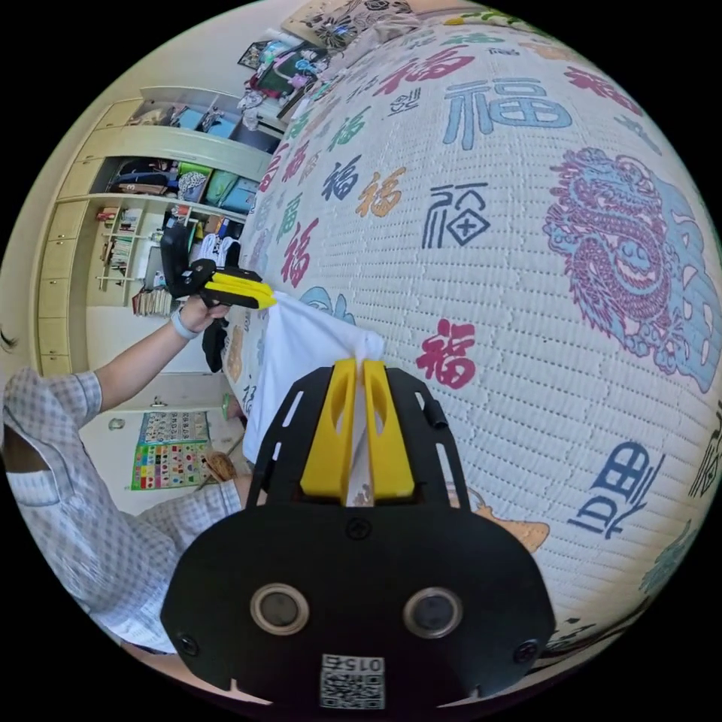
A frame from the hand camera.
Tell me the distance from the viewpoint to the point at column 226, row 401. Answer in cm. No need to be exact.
169 cm.
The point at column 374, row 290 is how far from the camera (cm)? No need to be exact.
18 cm.
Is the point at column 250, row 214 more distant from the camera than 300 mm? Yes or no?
Yes.
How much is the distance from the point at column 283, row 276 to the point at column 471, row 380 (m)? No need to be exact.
0.32 m.
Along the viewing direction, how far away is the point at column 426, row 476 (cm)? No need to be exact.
6 cm.
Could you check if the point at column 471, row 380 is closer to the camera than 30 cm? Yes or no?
Yes.
